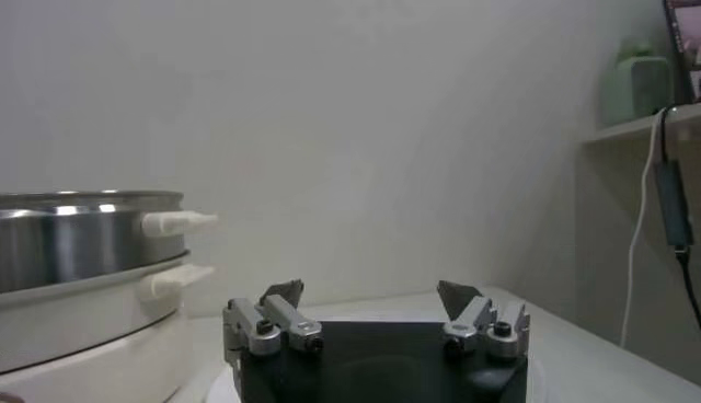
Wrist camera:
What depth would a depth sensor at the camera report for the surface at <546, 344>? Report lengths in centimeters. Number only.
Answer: 45.7
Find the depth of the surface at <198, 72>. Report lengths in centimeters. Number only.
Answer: 67.5
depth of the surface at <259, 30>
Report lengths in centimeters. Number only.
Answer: 68.5
